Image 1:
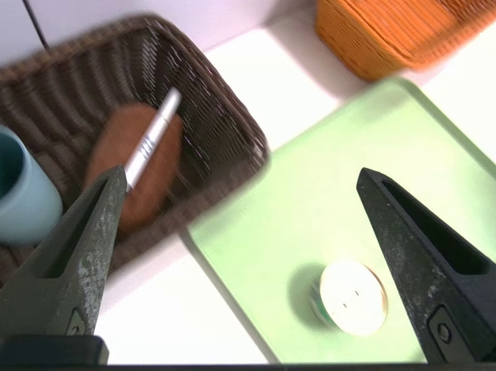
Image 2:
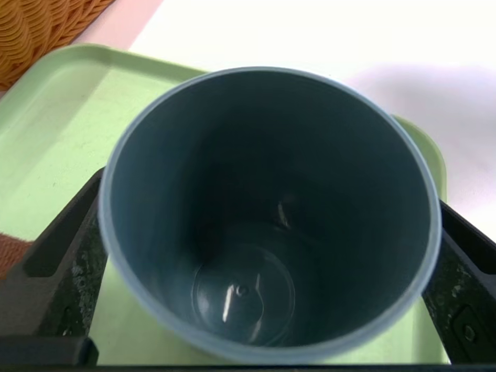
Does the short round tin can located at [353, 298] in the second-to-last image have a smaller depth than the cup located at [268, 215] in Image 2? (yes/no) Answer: No
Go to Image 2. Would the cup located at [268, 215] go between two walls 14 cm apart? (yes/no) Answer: Yes
